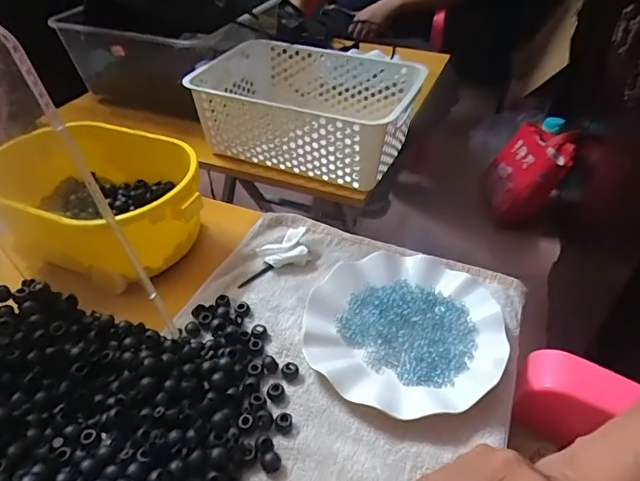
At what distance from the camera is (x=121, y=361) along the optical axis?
392 mm

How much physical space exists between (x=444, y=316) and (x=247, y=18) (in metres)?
0.556

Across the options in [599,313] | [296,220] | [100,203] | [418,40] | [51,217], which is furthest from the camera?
[418,40]

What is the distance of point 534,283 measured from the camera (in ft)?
4.251

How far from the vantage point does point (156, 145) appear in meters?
0.548

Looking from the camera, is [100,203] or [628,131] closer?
[100,203]

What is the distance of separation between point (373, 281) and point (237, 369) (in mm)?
167

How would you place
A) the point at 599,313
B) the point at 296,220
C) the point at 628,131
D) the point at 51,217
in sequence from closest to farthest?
the point at 51,217, the point at 296,220, the point at 599,313, the point at 628,131

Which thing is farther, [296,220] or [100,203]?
[296,220]

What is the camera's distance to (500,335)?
0.431 meters

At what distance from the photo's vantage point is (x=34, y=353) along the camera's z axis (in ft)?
1.283

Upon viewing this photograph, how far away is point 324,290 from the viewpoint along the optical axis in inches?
18.50

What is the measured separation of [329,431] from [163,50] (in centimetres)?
60.3

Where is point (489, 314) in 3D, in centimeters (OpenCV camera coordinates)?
(16.2, 7.0, 44.8)

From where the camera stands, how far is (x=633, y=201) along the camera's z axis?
1136mm

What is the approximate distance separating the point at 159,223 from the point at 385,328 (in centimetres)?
24.1

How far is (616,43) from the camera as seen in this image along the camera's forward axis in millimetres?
1143

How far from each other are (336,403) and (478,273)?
229mm

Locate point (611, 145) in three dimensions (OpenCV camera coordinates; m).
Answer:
(0.785, -0.254, 1.258)

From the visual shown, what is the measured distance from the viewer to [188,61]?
27.78 inches

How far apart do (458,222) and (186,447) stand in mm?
1164

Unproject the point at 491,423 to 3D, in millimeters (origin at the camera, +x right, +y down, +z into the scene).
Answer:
(144, 153, 391)

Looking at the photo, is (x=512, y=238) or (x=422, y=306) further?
(x=512, y=238)
